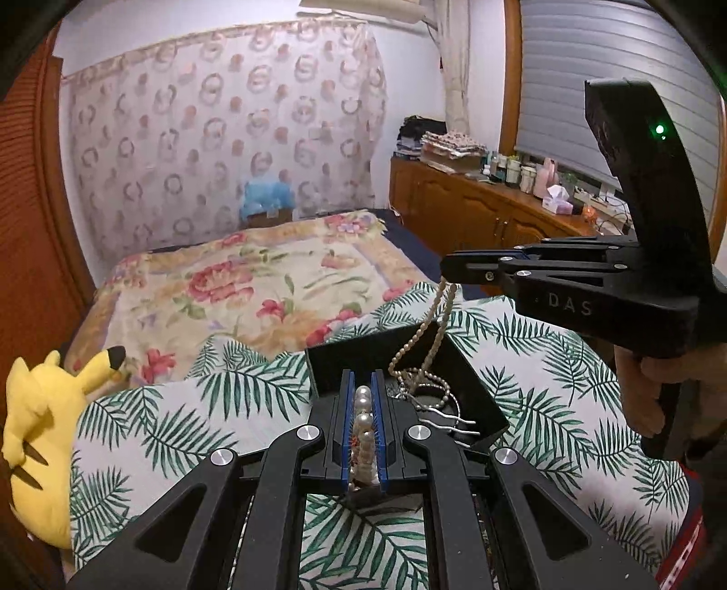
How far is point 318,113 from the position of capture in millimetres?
1560

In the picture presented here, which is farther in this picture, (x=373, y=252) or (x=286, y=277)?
(x=373, y=252)

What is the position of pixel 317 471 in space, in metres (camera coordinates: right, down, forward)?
(-0.013, 0.045, 0.067)

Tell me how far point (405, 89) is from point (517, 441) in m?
2.305

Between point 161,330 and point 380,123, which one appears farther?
point 380,123

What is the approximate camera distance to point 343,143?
5.721 ft

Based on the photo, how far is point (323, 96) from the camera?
1488 mm

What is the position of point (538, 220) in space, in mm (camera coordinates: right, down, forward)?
(809, -410, 1062)

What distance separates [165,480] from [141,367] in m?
0.584

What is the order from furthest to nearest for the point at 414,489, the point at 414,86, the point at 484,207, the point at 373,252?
the point at 414,86
the point at 484,207
the point at 373,252
the point at 414,489

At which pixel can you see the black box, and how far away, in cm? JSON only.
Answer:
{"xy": [459, 363], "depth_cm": 23.4}

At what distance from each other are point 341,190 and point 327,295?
1357 mm

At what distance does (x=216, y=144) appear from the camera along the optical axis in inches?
55.48

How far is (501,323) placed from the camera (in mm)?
350

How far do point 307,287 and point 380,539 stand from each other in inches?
32.29

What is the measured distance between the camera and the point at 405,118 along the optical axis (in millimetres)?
1795

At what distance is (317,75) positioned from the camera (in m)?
1.379

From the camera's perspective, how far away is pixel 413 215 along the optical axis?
1967 millimetres

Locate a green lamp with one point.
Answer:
(659, 130)

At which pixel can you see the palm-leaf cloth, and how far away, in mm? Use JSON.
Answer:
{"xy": [191, 409], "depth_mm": 231}
